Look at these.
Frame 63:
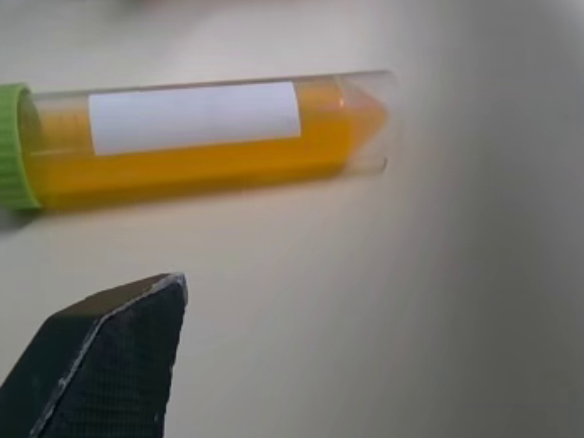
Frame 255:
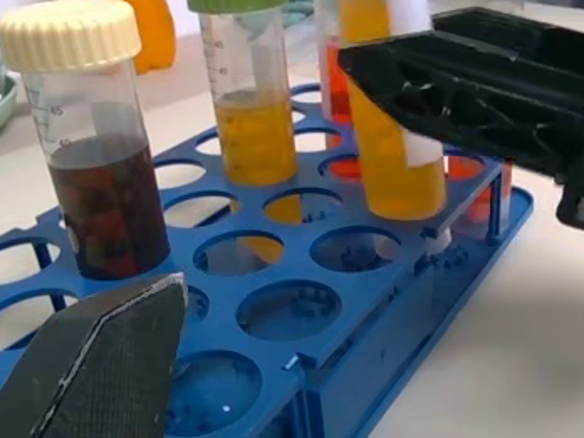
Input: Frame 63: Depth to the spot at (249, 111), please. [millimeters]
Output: 191
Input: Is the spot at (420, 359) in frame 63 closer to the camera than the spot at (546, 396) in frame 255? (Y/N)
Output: Y.
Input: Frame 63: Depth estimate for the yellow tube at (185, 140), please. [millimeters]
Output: 190
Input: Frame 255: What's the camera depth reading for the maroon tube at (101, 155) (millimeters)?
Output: 190
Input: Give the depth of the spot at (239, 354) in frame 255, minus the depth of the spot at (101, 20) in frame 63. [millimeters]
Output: -102
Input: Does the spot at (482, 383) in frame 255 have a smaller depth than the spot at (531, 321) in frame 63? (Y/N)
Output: N.
